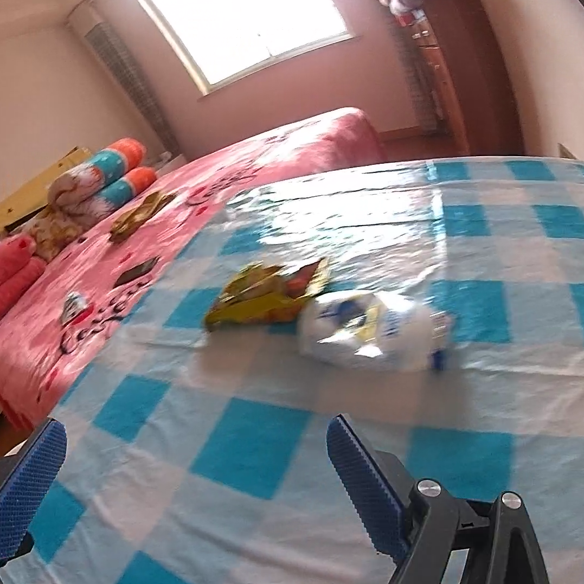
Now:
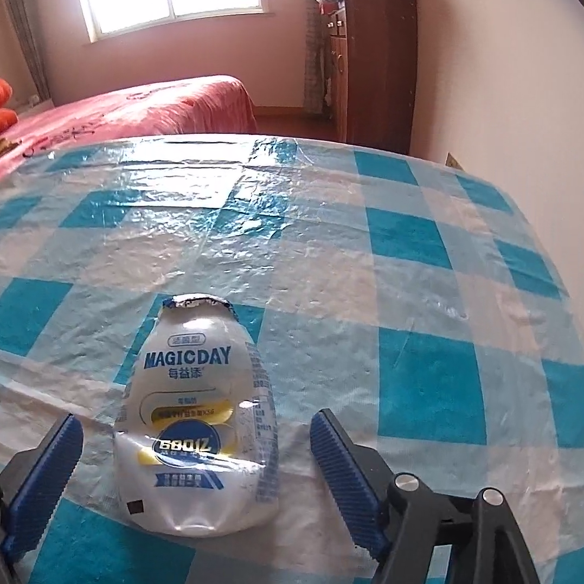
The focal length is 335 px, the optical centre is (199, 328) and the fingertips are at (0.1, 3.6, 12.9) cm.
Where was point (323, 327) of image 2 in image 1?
[540, 288]
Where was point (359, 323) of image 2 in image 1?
[557, 282]
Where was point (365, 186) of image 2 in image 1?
[525, 188]
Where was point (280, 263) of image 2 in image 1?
[499, 251]
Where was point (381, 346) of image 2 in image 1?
[573, 295]
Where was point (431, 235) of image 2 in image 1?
[578, 217]
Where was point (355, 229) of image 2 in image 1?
[532, 221]
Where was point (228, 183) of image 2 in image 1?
[433, 200]
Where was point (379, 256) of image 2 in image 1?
[552, 238]
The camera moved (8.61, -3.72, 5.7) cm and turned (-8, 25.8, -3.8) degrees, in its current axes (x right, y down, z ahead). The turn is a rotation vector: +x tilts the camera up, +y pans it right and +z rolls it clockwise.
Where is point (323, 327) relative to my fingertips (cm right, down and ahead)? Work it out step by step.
Same point in image 1: (540, 288)
Lens distortion: large, but it has little effect on this depth
Without the rotation = (540, 288) rotated by (8, -25.8, 3.8) degrees = (325, 269)
Shift in y = 269 - 327 = -58 px
Pixels from centre = 269 - 328 = -59 px
Depth = (focal length * move down - pixels from centre * move ahead) / shift = (335 * (-3.72) - (-59) * 5.7) / (-58) = (-1246.2 - (-336.3)) / (-58) = -909.9 / (-58) = 15.7 cm
Right of the camera ≈ 6.1 cm
Down from the camera ≈ 0.0 cm
From the fingertips = (right, down, depth) - fingertips = (6.1, 0.0, 15.7) - (0.1, 3.6, 12.9) = (6.0, -3.6, 2.8) cm
Between the fingers? no
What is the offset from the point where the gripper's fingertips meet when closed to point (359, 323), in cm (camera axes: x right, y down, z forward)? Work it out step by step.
Same point in image 1: (557, 282)
Lens distortion: large, but it has little effect on this depth
Without the rotation = (557, 282) rotated by (8, -25.8, 3.8) degrees = (335, 266)
Shift in y = 266 - 323 = -57 px
Pixels from centre = 266 - 328 = -62 px
Depth = (focal length * move down - pixels from centre * move ahead) / shift = (335 * (-3.72) - (-62) * 5.7) / (-57) = (-1246.2 - (-353.4)) / (-57) = -892.8 / (-57) = 15.7 cm
Right of the camera ≈ 8.1 cm
Down from the camera ≈ -0.2 cm
From the fingertips = (right, down, depth) - fingertips = (8.1, -0.2, 15.7) - (0.1, 3.6, 12.9) = (8.0, -3.8, 2.8) cm
Between the fingers? no
